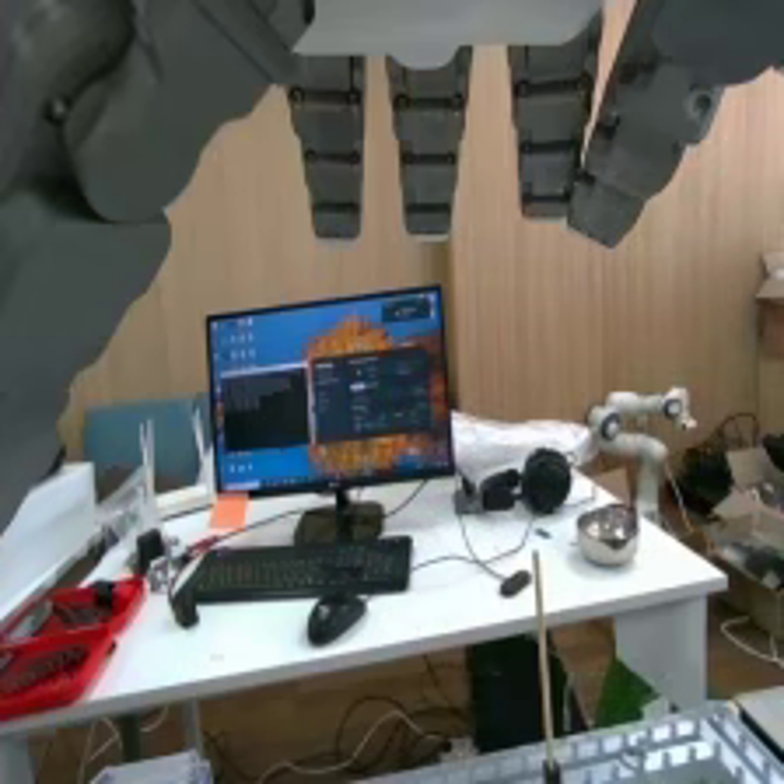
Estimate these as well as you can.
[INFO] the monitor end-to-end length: 0.530m
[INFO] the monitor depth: 1.092m
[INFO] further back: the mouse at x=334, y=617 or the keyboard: the keyboard
